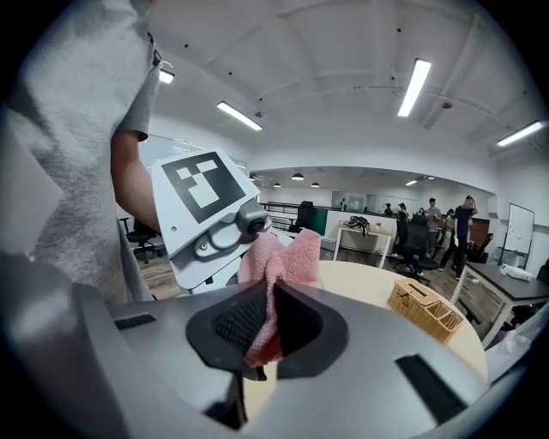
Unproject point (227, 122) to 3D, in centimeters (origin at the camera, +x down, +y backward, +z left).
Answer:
(-290.2, -326.9, 140.3)

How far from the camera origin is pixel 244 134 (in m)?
3.883

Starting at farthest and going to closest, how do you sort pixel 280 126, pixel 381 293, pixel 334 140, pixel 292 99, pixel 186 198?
pixel 280 126 → pixel 334 140 → pixel 292 99 → pixel 381 293 → pixel 186 198

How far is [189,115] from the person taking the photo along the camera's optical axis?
2.450 metres

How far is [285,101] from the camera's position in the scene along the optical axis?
2.610 m

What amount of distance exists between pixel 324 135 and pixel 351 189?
2.304m

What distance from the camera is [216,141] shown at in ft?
10.674

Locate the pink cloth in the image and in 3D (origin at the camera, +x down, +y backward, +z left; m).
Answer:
(280,256), at (0.037, -0.120, -0.006)

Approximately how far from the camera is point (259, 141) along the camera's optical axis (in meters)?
4.150

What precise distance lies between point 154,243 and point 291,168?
400.7 centimetres

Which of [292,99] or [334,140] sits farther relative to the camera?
[334,140]

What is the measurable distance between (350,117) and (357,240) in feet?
10.644

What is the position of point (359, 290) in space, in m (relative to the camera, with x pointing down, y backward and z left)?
(0.350, -0.509, -0.414)

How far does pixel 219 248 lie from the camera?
96 millimetres

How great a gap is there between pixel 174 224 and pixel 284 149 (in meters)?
4.268

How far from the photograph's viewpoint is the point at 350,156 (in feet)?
9.329

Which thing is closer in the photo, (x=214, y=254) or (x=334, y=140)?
(x=214, y=254)

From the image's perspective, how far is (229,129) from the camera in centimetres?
344.0
